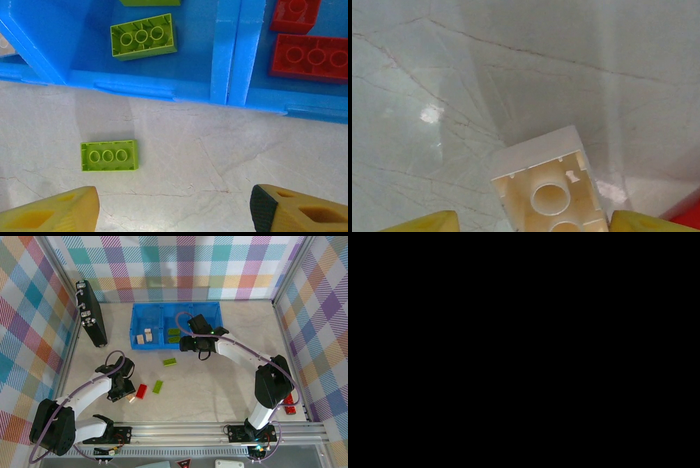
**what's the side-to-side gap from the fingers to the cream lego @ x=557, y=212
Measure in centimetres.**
Just about 0.8cm right.

